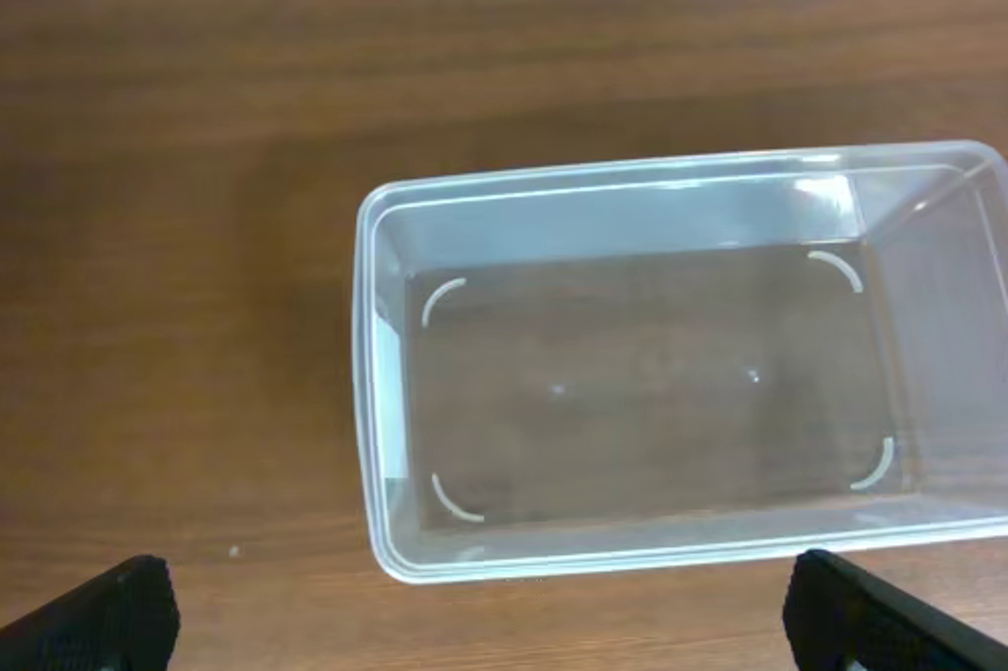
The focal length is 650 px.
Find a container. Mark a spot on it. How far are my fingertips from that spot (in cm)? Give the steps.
Where the fingertips would meet: at (480, 589), depth ≈ 9.5 cm
Container: at (712, 359), depth ≈ 39.2 cm
Ahead = object depth - fingertip depth = 39.2 - 9.5 = 29.7 cm
Right of the fingertips ≈ 13.8 cm
Down from the fingertips ≈ -3.4 cm
Total distance = √(ahead² + right² + down²) = √(29.7² + 13.8² + (-3.4)²) = 32.9 cm
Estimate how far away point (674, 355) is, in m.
0.393
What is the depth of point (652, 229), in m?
0.380
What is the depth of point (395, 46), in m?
0.436
